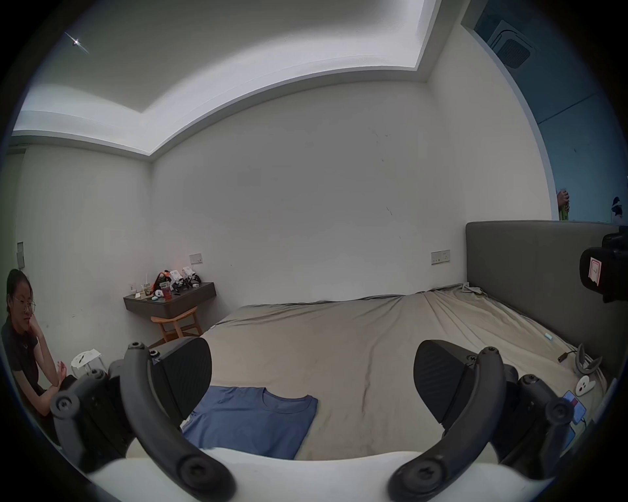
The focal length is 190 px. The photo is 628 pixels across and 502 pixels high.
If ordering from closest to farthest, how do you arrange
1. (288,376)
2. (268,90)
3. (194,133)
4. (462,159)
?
1. (288,376)
2. (462,159)
3. (268,90)
4. (194,133)

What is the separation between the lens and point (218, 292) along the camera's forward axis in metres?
1.627

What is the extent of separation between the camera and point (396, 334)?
32.62 inches

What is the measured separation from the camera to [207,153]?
1.485 metres

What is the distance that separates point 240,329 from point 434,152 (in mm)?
1962

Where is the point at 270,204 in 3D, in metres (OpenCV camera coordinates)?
(-0.349, -0.380, 1.434)

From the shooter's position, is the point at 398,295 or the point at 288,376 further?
the point at 398,295

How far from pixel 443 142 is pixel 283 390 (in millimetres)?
1930

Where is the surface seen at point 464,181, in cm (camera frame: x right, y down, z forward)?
(120.9, -56.4, 110.9)

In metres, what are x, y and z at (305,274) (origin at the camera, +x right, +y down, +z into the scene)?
(-0.072, 0.178, 1.451)

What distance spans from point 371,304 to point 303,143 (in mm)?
1349

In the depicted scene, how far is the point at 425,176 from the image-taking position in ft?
3.920

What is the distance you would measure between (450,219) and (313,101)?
1510 mm

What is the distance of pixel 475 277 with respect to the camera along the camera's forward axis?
1055 mm

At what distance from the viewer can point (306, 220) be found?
1399mm

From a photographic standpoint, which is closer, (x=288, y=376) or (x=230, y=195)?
(x=288, y=376)

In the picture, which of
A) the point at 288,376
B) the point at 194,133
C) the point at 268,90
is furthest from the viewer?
the point at 194,133

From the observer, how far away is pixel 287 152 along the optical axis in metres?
1.360

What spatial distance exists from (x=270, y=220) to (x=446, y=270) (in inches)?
58.33

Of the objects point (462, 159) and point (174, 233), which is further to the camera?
point (174, 233)

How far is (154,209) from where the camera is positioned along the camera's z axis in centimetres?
169.2

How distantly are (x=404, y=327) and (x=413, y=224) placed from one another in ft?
2.532

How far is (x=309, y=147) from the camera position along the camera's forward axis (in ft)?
4.353
